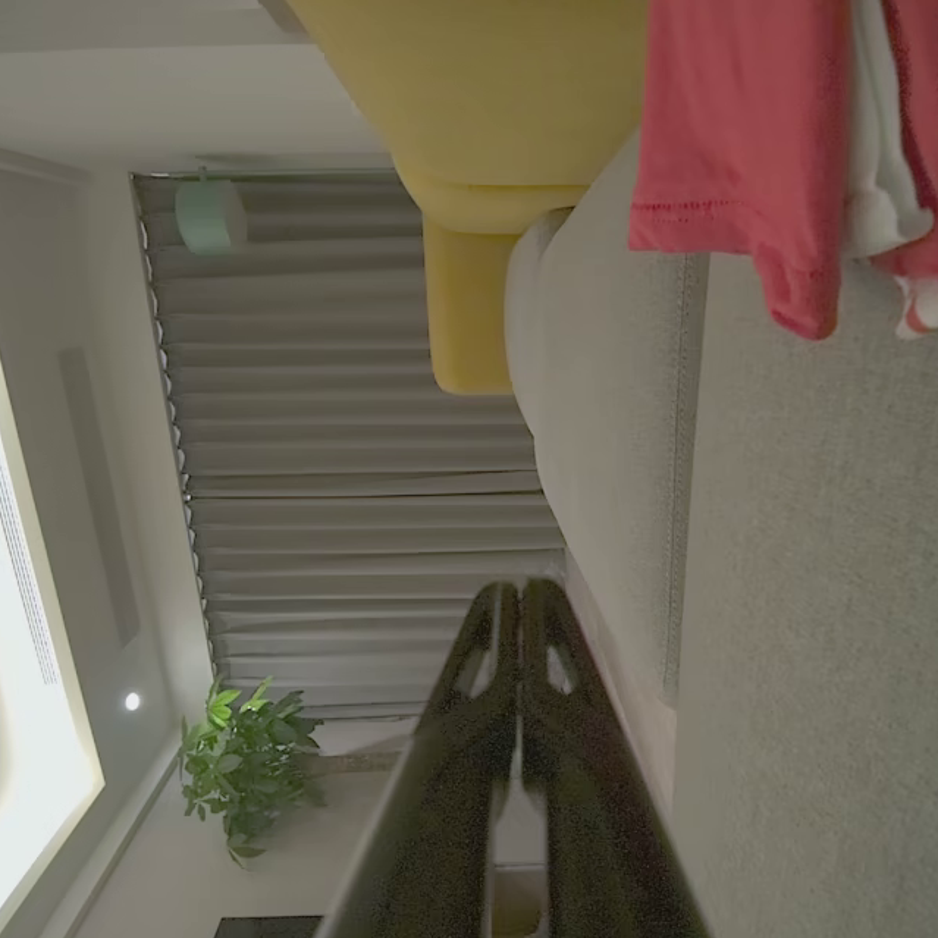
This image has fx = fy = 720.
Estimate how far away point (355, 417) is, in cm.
373.9
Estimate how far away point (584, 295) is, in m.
0.80
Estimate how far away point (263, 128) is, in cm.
237.3
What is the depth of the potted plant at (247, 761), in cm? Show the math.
Real size: about 66.4 cm
Endpoints: (185, 810), (304, 717)
Size in the image = sqrt((304 - 185)^2 + (810 - 717)^2) = 151 px
Depth = focal length * real size / size in the image = 720 * 66.4 / 151 = 316.6 cm
